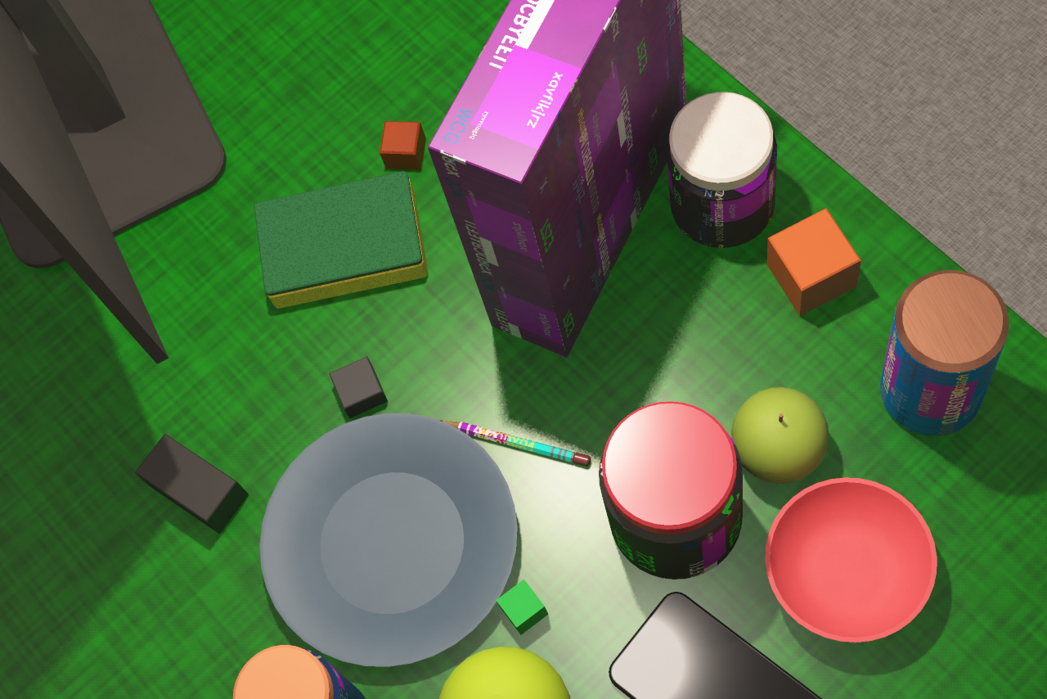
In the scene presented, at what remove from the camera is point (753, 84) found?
1.979m

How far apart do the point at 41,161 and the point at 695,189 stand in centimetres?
41.2

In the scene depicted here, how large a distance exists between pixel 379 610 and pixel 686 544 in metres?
0.218

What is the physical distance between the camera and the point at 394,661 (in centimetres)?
105.2

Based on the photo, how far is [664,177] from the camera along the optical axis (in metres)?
1.177

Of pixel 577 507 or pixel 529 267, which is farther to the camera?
pixel 577 507

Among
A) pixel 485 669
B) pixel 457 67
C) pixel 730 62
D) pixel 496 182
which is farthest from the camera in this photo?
pixel 730 62

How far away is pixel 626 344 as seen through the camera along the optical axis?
1133mm

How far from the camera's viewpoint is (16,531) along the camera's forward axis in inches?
44.72

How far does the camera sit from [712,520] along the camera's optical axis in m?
0.981

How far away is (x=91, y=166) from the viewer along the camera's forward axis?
1.227 meters

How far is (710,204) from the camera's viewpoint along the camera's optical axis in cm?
108.6

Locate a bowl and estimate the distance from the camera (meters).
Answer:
(851, 560), 1.055 meters

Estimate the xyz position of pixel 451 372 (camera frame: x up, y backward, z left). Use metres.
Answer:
(-0.015, -1.141, 0.049)

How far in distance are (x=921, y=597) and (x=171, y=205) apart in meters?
0.595

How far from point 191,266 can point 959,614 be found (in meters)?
0.579

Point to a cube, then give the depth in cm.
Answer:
(522,606), 105.1 cm

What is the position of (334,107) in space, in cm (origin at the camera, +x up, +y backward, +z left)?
(17.9, -123.2, 14.0)

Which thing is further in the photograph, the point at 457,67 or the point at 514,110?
the point at 457,67
